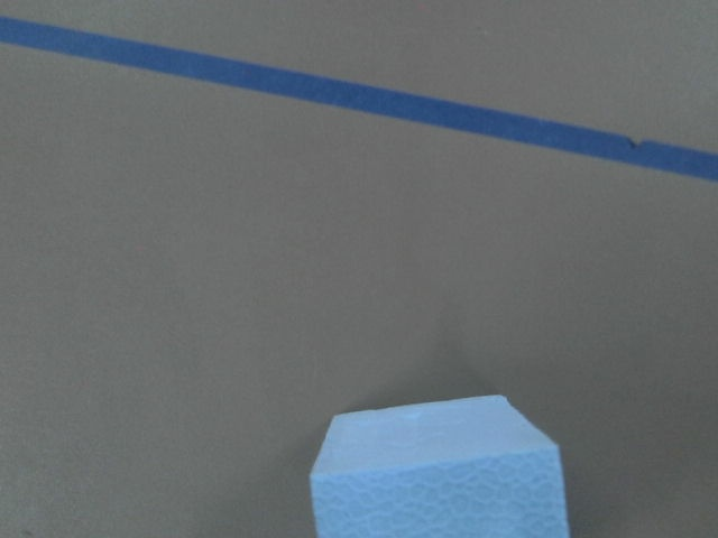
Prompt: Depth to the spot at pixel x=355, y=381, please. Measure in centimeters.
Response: 18.9

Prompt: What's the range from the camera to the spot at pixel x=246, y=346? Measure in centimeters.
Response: 19.2

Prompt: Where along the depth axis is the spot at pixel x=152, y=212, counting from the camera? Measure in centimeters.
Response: 19.5

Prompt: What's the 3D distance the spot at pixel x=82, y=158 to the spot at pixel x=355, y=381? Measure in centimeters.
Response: 13.3

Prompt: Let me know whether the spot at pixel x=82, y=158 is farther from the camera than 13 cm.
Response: yes

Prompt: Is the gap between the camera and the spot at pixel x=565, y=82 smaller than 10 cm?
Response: no

